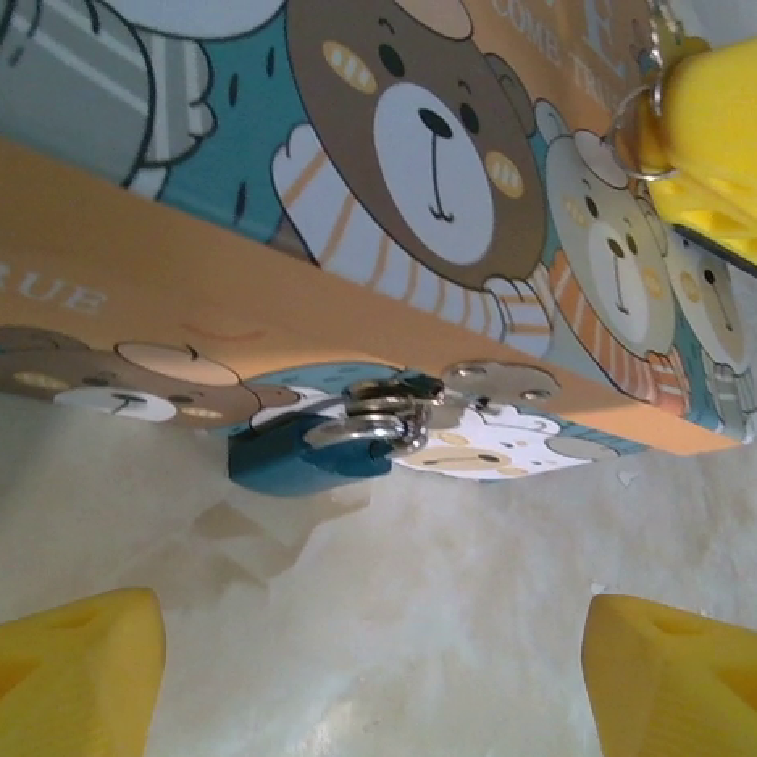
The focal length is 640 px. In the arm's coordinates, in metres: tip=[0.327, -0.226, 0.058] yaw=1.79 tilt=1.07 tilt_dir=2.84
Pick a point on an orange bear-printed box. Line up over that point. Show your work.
Orange bear-printed box: pixel (388, 189)
Spot straight below the gripper: (222, 633)
Offset right in the picture ≈ -0.026 m, after correcting for the viewing angle (in raw pixels, the point is right of the landing spot)
Offset up in the picture ≈ 0.046 m
Picture right, in the arm's axes = (cos(yaw), sin(yaw)) = (cos(1.79), sin(1.79)) = (-0.217, 0.976)
Picture up, in the arm's axes = (-sin(yaw), cos(yaw)) = (-0.976, -0.217)
Move = offset right × picture right + offset up × picture up = -0.026 × (-0.217, 0.976) + 0.046 × (-0.976, -0.217) = (-0.039, -0.035) m
New position = tip + move = (0.327, -0.226) + (-0.039, -0.035) = (0.288, -0.261) m
Distance to move = √((-0.039)² + (-0.035)²) = 0.052 m
Lined up already (within 0.02 m)? 0.052 ≥ 0.02, so no
